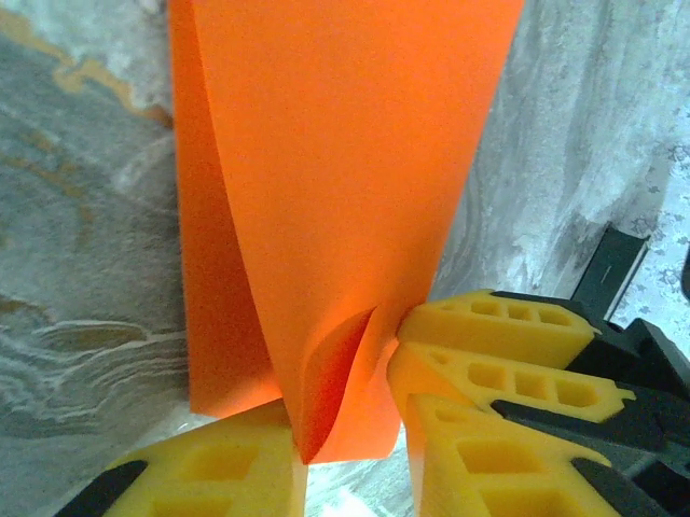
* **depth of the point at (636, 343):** 14.6 cm.
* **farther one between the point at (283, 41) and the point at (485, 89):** The point at (485, 89).
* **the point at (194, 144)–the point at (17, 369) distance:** 4.1 cm.
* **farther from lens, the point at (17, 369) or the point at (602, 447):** The point at (602, 447).
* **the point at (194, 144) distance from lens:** 6.5 cm.
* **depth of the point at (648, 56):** 28.0 cm.
